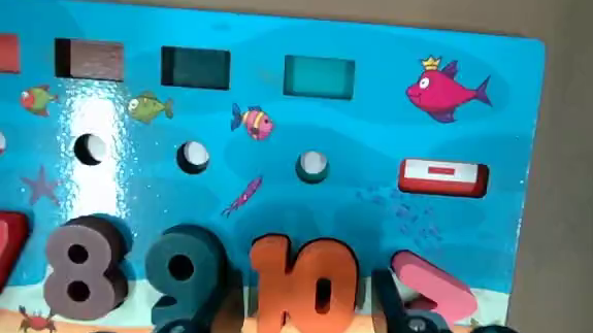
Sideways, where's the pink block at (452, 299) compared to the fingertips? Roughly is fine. 5 cm right
